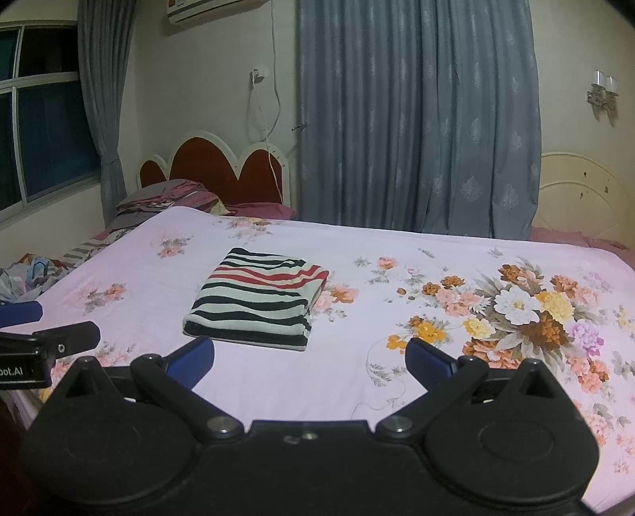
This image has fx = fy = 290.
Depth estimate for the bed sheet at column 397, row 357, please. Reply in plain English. 43 cm or so.
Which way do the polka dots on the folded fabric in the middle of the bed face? The folded fabric has stripes, not polka dots.
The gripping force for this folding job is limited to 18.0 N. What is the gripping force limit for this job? 18.0 N
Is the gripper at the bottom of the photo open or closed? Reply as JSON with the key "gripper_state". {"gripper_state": "open"}
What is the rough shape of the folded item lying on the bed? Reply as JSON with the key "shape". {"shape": "rectangular"}
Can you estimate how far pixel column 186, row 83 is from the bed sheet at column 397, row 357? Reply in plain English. Approximately 239 cm.
